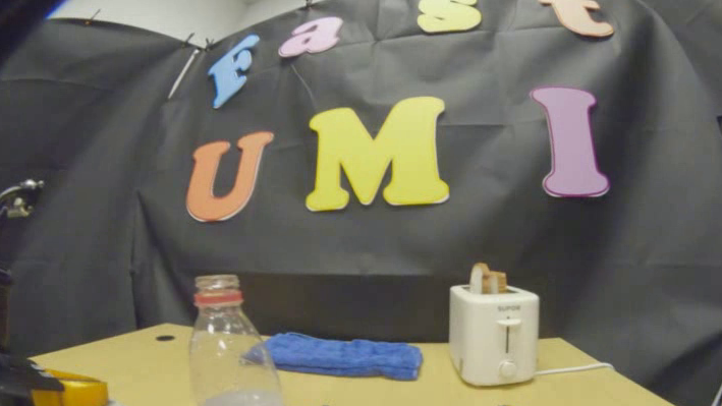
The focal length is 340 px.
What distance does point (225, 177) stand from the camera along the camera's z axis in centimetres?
93.3

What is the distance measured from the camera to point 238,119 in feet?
3.334

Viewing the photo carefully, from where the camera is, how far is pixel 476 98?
72.1 centimetres

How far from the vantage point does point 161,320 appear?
0.912m

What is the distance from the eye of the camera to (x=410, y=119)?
2.530 ft

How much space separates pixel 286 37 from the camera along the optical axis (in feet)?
3.562

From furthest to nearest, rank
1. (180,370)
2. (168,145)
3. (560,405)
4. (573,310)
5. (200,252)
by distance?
1. (168,145)
2. (200,252)
3. (573,310)
4. (180,370)
5. (560,405)

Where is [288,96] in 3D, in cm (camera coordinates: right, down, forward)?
(-23.3, -38.4, 96.0)

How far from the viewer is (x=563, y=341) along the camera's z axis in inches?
21.03

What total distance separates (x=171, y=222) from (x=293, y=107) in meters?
0.565

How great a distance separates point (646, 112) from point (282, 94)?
100.3 centimetres

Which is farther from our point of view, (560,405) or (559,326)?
(559,326)

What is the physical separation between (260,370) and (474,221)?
0.564 meters

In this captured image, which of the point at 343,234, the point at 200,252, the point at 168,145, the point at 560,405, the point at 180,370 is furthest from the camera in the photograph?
the point at 168,145

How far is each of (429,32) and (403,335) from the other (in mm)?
951

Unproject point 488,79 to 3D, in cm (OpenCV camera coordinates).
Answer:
(29.3, -36.5, 72.4)

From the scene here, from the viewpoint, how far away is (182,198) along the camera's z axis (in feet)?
3.228

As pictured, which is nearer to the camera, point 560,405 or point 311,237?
point 560,405

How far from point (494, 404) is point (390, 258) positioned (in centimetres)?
41.5

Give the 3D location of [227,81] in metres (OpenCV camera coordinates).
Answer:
(-0.539, -0.565, 1.142)

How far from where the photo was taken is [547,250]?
0.575 metres

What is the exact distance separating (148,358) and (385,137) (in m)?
0.780

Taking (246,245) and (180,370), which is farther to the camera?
(246,245)
